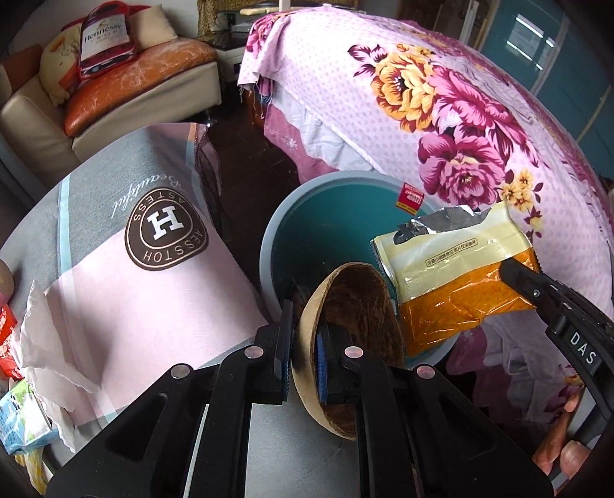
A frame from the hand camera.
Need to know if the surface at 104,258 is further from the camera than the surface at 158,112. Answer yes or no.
no

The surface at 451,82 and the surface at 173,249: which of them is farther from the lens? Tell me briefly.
I think the surface at 451,82.

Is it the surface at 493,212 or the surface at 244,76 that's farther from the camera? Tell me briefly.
It's the surface at 244,76.

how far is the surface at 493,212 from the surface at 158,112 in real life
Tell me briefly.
39 inches or so.

